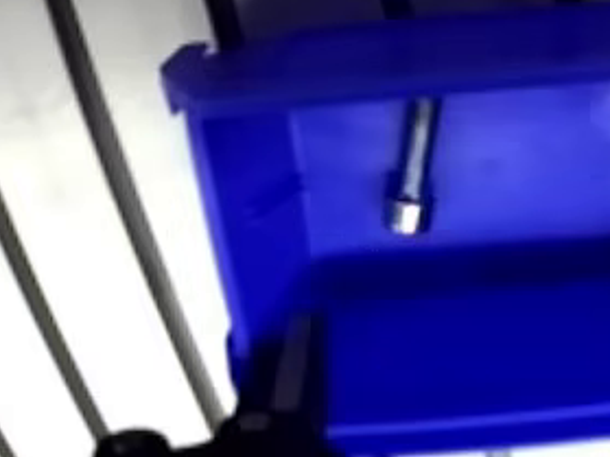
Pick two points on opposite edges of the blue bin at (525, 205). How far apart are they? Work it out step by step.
Actual span ≈ 11.4 cm
Edge pixels: (506, 13), (550, 442)
Span in pixels = √((550 - 506)² + (442 - 13)²) = 431 px
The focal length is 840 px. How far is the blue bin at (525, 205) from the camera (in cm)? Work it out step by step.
Distance = focal length × actual span / span in pixels = 840 × 11.4 / 431 = 22.2 cm
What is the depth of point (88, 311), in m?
0.29
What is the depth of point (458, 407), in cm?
22.2
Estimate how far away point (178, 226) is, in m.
0.27
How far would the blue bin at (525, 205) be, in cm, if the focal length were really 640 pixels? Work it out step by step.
Distance = focal length × actual span / span in pixels = 640 × 11.4 / 431 = 16.9 cm
